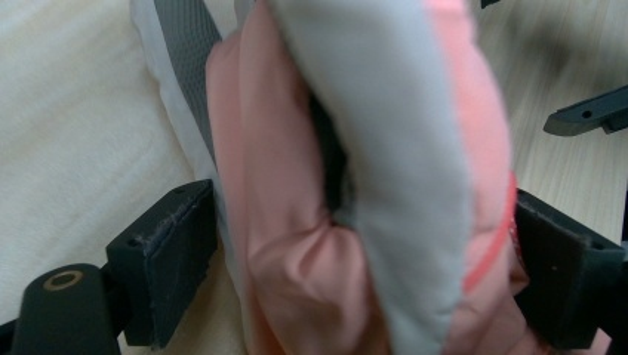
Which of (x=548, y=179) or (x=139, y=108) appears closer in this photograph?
(x=139, y=108)

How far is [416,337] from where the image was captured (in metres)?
0.061

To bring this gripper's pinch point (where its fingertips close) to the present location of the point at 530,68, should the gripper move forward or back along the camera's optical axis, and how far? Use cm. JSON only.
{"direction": "forward", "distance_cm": 9.0}

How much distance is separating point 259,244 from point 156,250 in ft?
0.068

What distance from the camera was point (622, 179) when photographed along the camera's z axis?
0.201m

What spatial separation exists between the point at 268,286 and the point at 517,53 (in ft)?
0.731

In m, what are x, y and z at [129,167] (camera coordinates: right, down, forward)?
(-0.063, -0.003, 0.109)

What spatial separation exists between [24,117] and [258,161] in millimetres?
94

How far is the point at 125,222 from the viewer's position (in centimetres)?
10.5

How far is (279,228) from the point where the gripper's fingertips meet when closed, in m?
0.053

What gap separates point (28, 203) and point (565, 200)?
242mm

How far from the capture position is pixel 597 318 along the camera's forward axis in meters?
0.066

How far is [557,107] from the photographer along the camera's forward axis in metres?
0.201

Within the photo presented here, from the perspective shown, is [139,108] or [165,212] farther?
[139,108]

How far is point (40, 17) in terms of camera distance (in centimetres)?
11.4

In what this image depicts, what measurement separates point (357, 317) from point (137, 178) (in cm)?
8.8

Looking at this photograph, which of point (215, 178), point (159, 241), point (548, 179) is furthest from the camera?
point (548, 179)

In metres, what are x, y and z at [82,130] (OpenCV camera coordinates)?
(-0.078, -0.016, 0.108)

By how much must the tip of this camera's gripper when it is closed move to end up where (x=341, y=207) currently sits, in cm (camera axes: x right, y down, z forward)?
(-0.4, -0.2, -5.2)

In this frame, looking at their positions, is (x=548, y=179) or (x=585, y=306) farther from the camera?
(x=548, y=179)

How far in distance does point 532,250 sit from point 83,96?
0.143 meters

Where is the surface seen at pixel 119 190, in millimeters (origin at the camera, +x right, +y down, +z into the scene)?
(-65, 4, 107)

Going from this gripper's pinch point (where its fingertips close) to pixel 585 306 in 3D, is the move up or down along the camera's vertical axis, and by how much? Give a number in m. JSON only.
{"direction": "down", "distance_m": 0.019}

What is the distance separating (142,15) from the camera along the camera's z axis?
0.321ft

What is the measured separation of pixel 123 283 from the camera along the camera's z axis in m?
0.062

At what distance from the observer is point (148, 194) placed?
10.9cm

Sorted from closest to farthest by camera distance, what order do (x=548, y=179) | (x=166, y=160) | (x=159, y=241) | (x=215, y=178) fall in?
(x=159, y=241)
(x=215, y=178)
(x=166, y=160)
(x=548, y=179)
